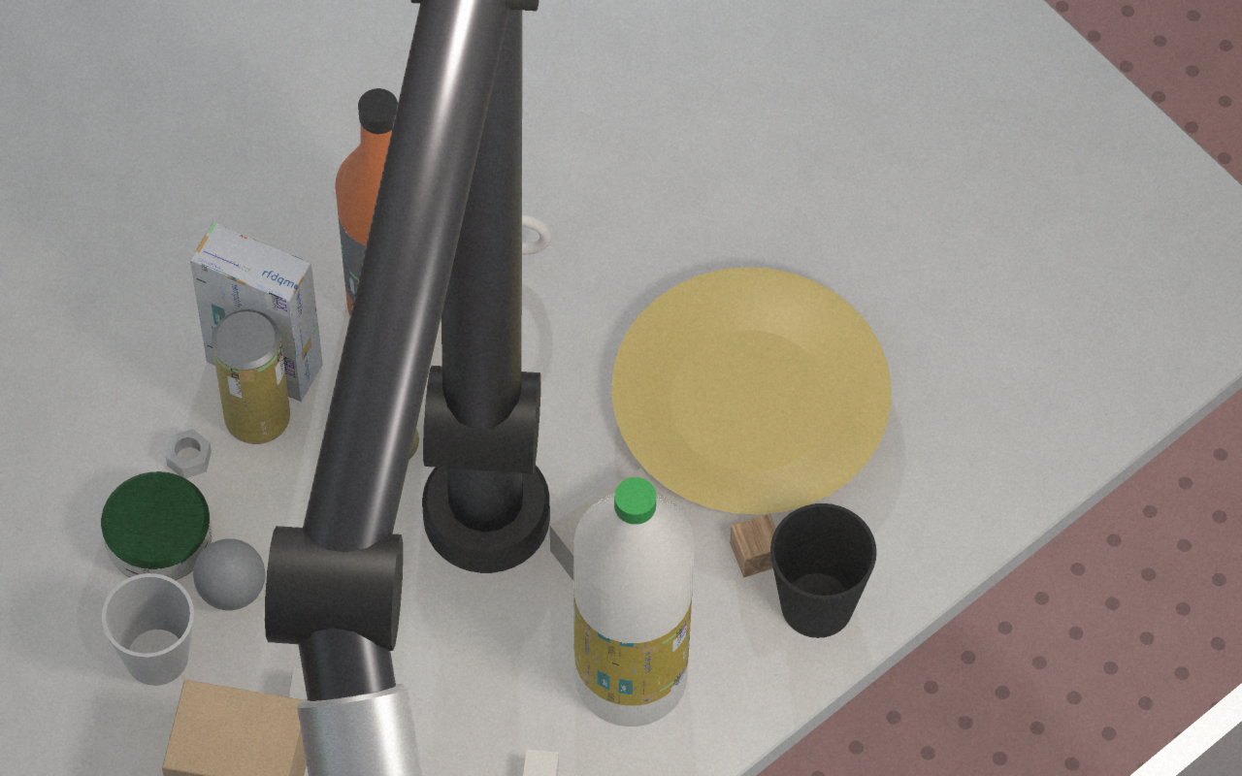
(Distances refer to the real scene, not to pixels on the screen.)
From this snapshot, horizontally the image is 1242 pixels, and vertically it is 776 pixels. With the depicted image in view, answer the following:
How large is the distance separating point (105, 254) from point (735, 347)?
52.2cm

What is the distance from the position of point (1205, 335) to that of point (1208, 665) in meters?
0.754

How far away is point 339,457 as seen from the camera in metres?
2.756

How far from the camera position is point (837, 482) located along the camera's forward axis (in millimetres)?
3335

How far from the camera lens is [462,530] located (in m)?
3.299

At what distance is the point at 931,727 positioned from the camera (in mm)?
4073

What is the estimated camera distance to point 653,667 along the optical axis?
3.170 metres

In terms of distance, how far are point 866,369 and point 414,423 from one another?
70.0 centimetres

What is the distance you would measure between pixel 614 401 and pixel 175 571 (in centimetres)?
37.4

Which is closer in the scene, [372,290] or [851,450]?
[372,290]

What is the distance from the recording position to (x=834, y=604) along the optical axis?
3222mm

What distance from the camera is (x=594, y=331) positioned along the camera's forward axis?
3.424 meters

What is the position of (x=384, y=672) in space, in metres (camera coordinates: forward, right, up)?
(2.765, -0.155, -0.186)

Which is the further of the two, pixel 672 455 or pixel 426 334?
pixel 672 455

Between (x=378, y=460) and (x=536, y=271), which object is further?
(x=536, y=271)

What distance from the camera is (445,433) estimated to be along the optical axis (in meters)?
3.159

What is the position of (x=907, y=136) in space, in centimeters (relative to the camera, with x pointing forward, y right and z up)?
(351.3, 23.8, 20.9)

